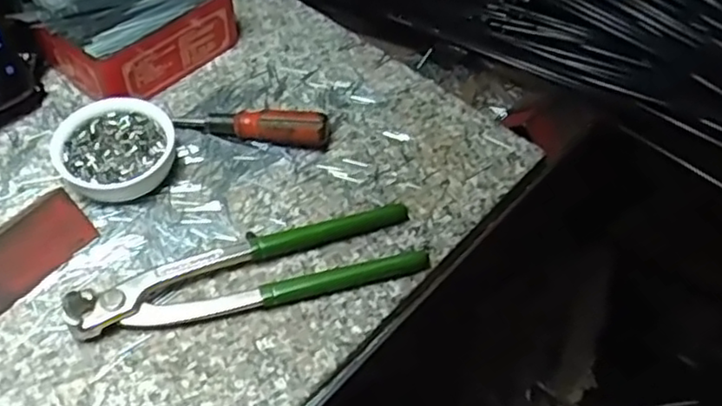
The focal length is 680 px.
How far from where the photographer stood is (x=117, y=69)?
17.75 inches

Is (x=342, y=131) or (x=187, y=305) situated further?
(x=342, y=131)

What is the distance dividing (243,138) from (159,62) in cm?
8.3

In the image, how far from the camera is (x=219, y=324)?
0.378 metres

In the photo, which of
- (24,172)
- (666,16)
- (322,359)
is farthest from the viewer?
(666,16)

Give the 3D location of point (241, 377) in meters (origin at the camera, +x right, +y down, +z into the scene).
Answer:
(-0.063, 0.092, 0.359)

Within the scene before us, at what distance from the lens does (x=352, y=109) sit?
489mm

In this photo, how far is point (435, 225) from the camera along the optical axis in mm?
429

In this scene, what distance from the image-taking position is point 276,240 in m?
0.398

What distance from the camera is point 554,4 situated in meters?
0.526

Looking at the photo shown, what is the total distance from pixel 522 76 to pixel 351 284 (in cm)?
25.1

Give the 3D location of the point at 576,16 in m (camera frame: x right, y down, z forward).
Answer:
(0.165, -0.143, 0.521)

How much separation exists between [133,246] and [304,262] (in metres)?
0.102

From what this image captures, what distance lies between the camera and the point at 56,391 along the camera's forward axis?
13.76 inches

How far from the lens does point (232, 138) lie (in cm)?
46.1

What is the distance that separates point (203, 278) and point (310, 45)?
0.729ft

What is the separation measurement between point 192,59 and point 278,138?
10.6 centimetres

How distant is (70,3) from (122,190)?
0.154 m

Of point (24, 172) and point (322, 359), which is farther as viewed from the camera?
point (24, 172)

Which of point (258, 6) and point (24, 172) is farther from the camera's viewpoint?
point (258, 6)

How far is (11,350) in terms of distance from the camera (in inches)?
14.26

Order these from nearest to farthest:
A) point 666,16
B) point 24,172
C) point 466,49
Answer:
point 24,172 < point 666,16 < point 466,49

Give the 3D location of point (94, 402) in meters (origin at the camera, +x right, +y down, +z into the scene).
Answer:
(-0.136, 0.102, 0.347)
